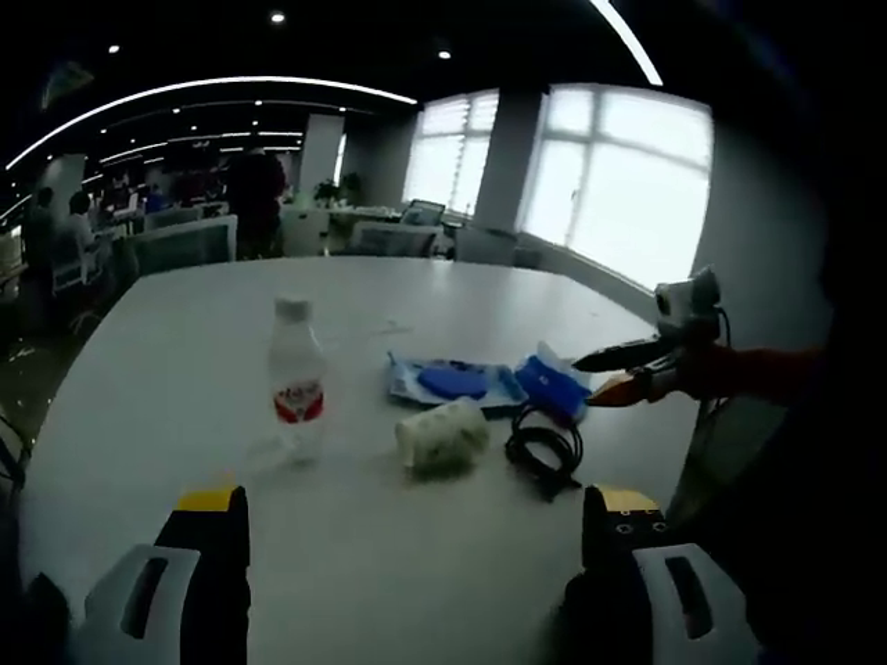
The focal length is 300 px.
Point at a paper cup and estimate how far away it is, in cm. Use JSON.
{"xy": [441, 432], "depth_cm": 29.4}
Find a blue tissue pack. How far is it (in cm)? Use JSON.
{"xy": [555, 388], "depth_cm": 45.9}
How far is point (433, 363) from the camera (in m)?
0.47
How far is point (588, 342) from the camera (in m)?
0.70
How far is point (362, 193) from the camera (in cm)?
537.2
